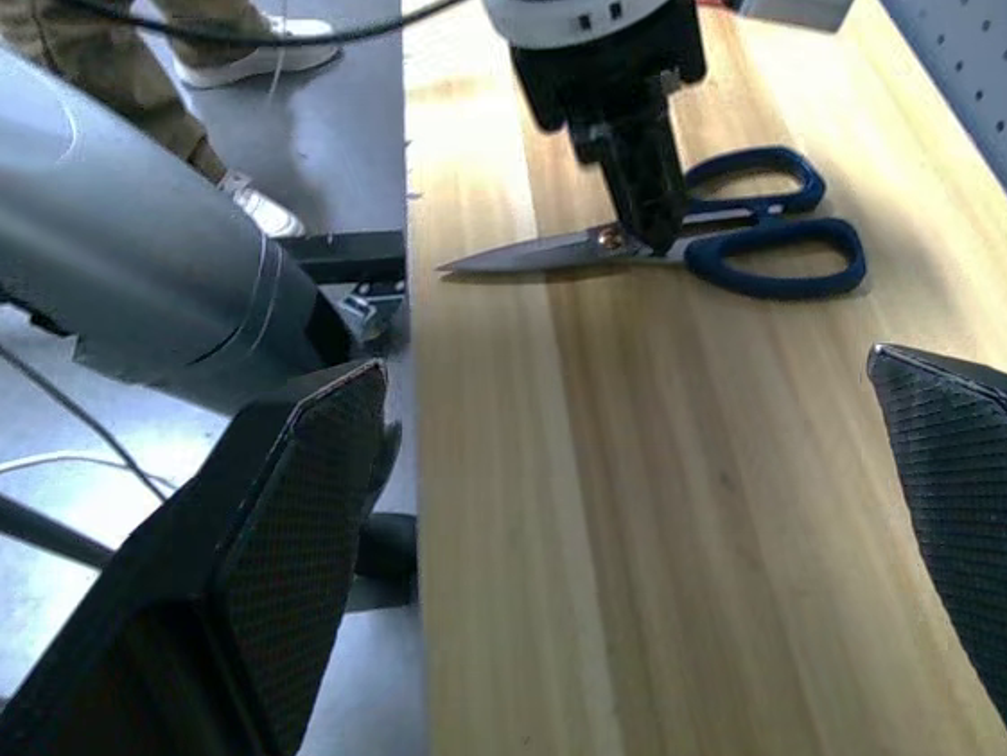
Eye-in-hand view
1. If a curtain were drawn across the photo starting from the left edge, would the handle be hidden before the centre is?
no
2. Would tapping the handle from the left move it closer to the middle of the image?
no
